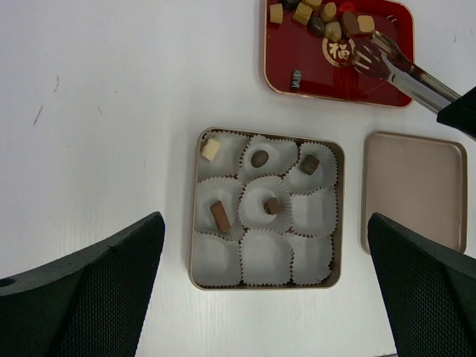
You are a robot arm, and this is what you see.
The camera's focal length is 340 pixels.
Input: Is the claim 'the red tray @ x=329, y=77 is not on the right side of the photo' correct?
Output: No
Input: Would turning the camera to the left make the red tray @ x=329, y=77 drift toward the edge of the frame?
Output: Yes
